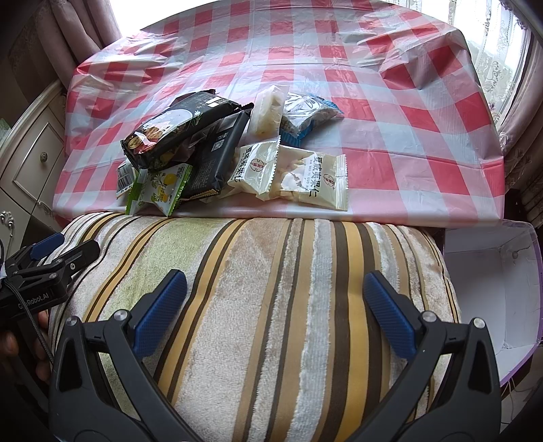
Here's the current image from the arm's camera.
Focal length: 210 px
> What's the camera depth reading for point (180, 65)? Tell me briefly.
The picture puts point (180, 65) at a depth of 40.7cm.
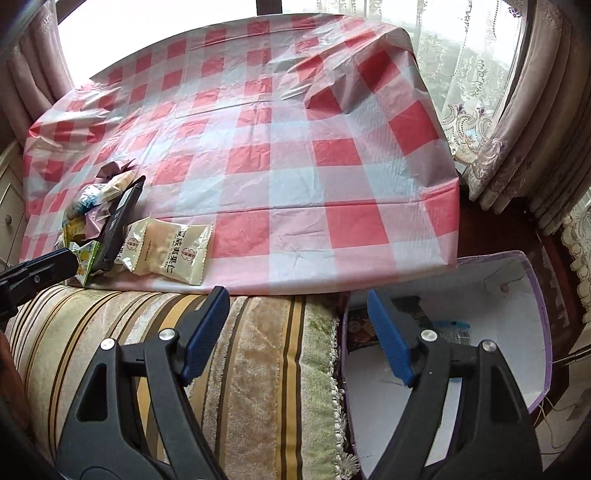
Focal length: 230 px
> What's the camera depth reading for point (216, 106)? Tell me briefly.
The picture puts point (216, 106) at a depth of 36.5cm.
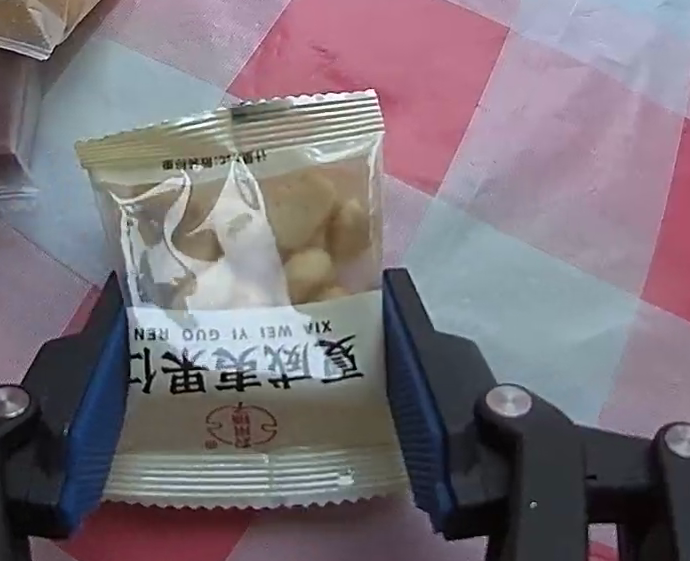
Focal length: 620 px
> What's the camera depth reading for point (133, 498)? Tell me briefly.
The picture puts point (133, 498) at a depth of 10.8cm.
